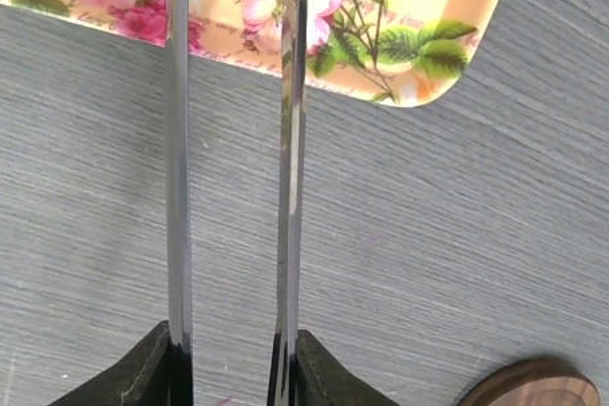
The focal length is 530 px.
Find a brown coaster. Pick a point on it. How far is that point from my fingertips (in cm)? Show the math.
Where the fingertips would meet: pixel (233, 338), depth ≈ 14.9 cm
Brown coaster: pixel (537, 389), depth ≈ 28.5 cm
Forward = object depth - fingertip depth = 28.5 - 14.9 = 13.6 cm
Right of the fingertips ≈ 16.4 cm
Down from the fingertips ≈ 4.4 cm
Straight-line distance = √(forward² + right² + down²) = √(13.6² + 16.4² + 4.4²) = 21.8 cm
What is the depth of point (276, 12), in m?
0.180
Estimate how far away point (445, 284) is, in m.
0.258
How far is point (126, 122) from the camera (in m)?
0.193
